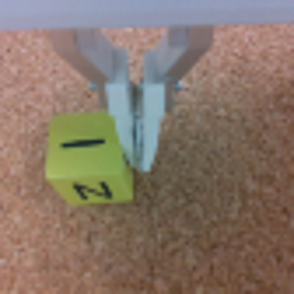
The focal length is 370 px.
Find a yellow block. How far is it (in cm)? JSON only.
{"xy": [85, 162], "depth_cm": 16.0}
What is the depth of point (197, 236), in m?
0.18
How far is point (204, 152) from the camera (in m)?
0.20
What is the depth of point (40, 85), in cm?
23.3
